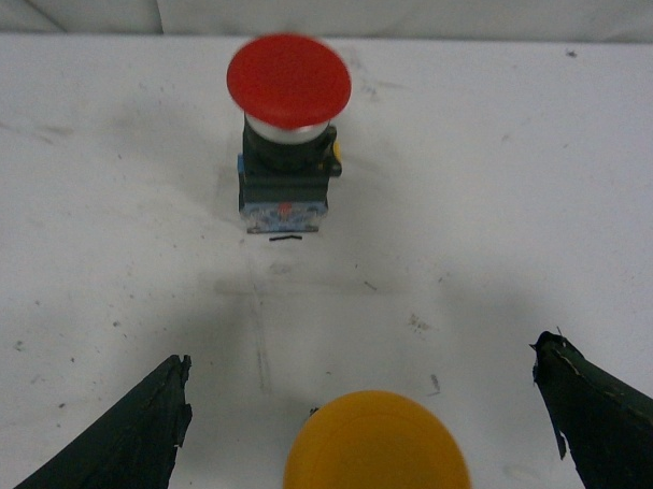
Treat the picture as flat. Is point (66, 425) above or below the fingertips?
below
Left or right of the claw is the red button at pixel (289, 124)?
left
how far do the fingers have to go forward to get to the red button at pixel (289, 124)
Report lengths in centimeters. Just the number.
5.7
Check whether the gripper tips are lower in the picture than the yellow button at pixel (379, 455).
no
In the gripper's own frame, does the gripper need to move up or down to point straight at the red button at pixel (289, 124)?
up
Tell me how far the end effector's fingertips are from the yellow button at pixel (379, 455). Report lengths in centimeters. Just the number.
2.3
